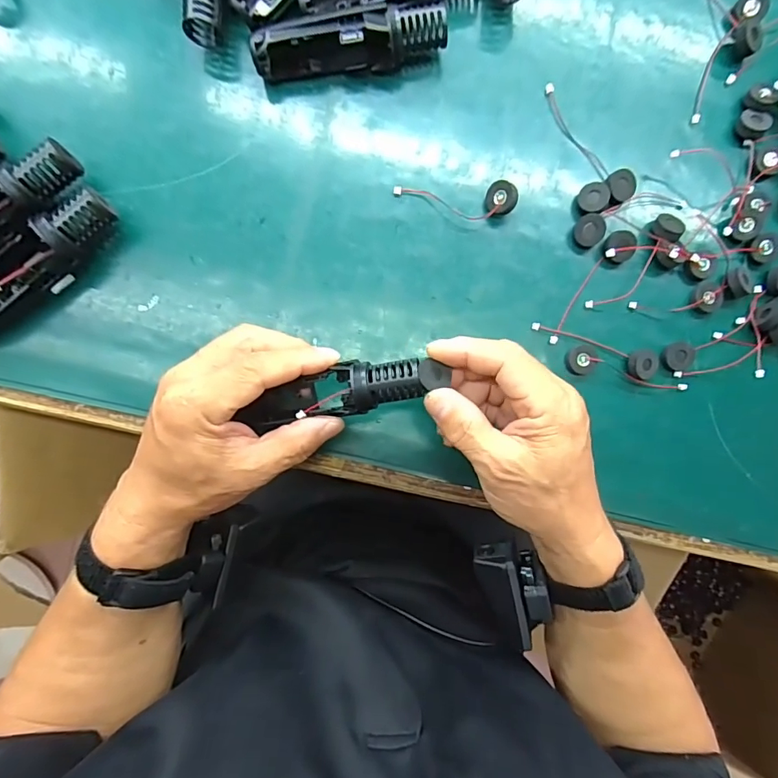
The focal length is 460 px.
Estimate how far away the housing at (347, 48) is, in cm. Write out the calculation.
Edges: (251, 57), (448, 30)
True size ≈ 12.6 cm
Size in pixels = √((448 − 251)² + (57 − 30)²) = 199 px
Depth = focal length × true size / size in pixels = 460 × 12.6 / 199 = 29.1 cm
